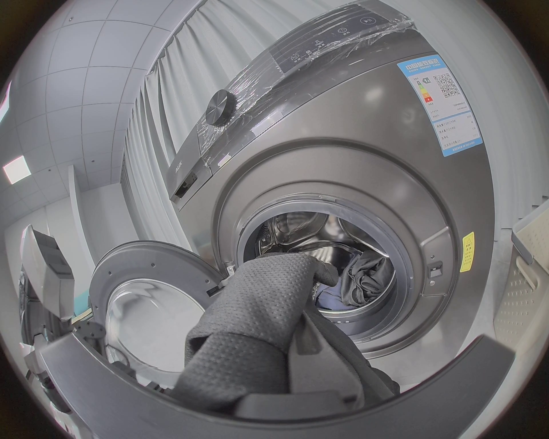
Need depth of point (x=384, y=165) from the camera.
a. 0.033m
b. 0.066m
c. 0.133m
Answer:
c.
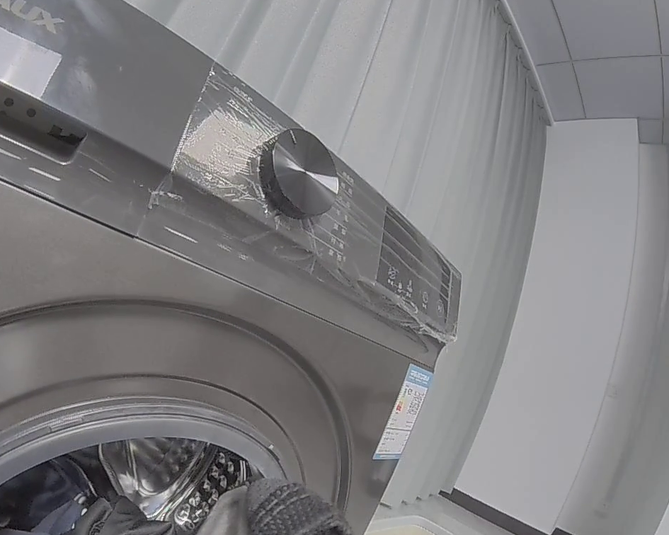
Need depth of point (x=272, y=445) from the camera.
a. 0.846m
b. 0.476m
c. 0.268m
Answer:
c.
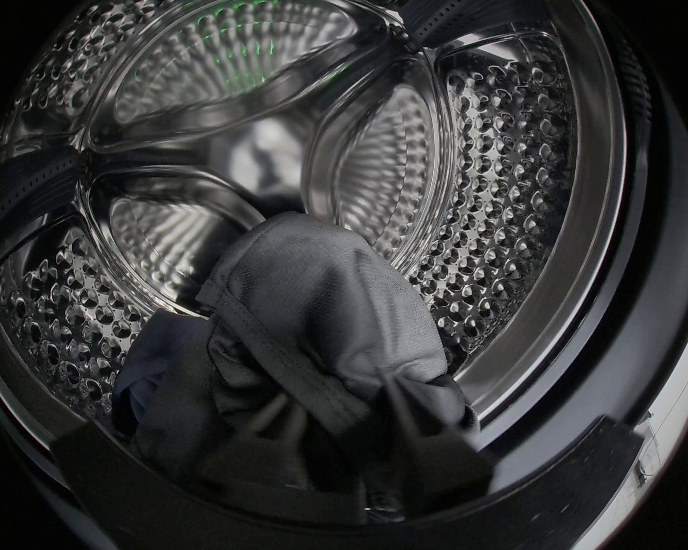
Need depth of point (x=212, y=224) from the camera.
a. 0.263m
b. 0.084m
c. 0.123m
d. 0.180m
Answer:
d.
